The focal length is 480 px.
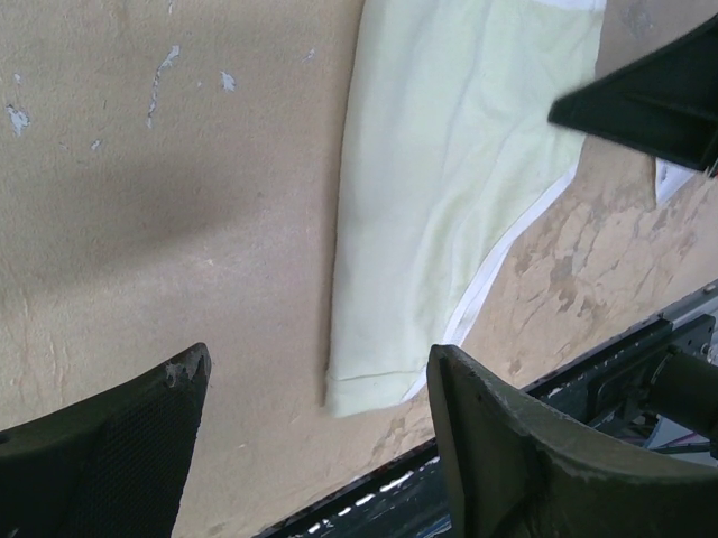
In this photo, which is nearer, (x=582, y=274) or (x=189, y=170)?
(x=189, y=170)

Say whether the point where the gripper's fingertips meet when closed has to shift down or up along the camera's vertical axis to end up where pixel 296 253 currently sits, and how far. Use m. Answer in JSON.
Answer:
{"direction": "up", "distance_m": 0.033}

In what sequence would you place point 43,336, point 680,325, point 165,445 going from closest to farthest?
1. point 165,445
2. point 43,336
3. point 680,325

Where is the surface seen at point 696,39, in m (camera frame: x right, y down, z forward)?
(0.153, -0.104, 0.219)

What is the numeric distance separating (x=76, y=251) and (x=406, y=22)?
16.8cm

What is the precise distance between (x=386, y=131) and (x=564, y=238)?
0.173 m

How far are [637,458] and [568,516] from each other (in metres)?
0.015

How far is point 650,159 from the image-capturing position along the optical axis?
0.363 m

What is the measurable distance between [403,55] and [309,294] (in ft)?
0.391

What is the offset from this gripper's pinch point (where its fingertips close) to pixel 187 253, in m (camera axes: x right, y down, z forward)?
(-0.060, -0.033, 0.047)

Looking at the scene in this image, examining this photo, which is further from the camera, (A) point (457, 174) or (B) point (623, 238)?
(B) point (623, 238)

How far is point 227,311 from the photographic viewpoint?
0.697 ft

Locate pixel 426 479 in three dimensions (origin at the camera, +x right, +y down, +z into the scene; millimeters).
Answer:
(46, 143, 326)

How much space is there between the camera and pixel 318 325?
242 millimetres

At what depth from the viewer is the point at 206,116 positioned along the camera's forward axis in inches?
7.22

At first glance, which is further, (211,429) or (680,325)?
(680,325)

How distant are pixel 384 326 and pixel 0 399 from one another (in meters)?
0.172

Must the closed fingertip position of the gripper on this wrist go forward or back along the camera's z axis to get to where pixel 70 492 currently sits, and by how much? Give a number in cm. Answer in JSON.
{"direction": "back", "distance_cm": 7.5}

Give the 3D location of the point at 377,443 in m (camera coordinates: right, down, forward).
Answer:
(0.011, 0.107, 0.293)

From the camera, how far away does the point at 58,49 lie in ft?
0.500

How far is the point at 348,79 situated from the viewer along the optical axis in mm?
210

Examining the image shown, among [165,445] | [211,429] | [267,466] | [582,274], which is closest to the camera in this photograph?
[165,445]

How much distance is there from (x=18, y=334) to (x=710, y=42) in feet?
1.019

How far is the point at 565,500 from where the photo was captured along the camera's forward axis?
2.66 inches

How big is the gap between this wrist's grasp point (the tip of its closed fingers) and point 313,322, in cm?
9.2

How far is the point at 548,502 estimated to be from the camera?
74 mm

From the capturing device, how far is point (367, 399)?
0.276 meters
